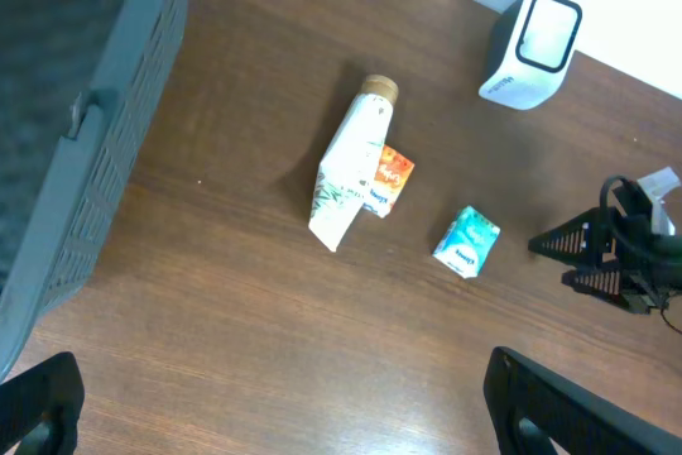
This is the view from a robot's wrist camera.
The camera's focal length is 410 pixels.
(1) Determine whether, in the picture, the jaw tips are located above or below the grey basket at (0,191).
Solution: In the picture, the jaw tips are below the grey basket at (0,191).
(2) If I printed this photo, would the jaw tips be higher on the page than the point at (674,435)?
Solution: Yes.
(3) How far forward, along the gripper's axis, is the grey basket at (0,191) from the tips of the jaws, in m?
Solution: That'd be 0.317 m.
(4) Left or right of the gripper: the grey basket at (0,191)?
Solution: Left, judging by the image.
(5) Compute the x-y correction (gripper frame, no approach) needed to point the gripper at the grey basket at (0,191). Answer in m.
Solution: You'd move 0.293 m left and 0.076 m down.
